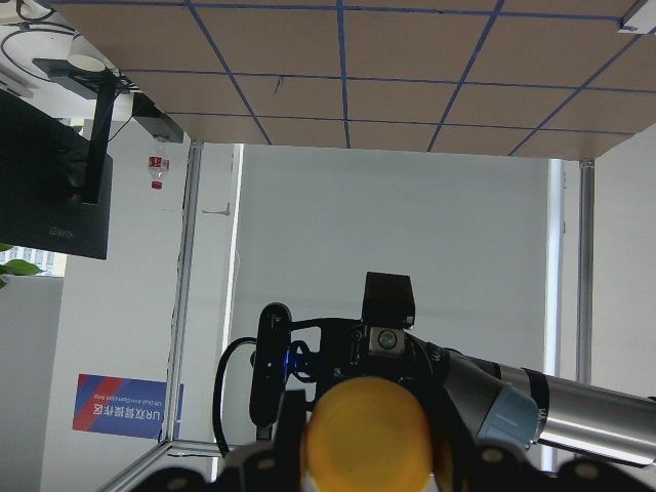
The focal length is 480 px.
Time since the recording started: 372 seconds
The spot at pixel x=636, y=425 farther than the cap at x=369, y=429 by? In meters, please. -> 0.38
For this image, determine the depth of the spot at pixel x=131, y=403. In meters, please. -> 2.62
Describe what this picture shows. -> An upside-down view of a room shows a robotic arm, a rounded orange object close to the camera, and a brown surface marked with a grid of blue lines.
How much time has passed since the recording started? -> 372 seconds have passed since the recording started.
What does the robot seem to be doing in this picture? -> Holding a rounded orange object
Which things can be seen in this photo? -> A robotic arm, a rounded orange object, a dark monitor, a bottle, a blue and red sign, some green leaves and a brown surface with blue lines.
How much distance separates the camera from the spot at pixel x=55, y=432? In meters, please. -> 2.64
